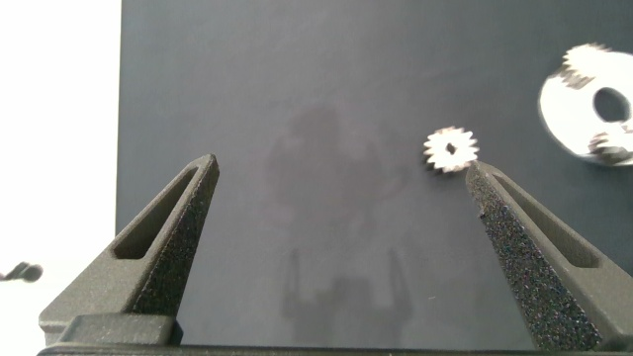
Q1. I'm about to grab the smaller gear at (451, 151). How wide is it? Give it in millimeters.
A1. around 53 mm

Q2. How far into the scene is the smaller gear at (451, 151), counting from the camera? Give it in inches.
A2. around 13.8 in

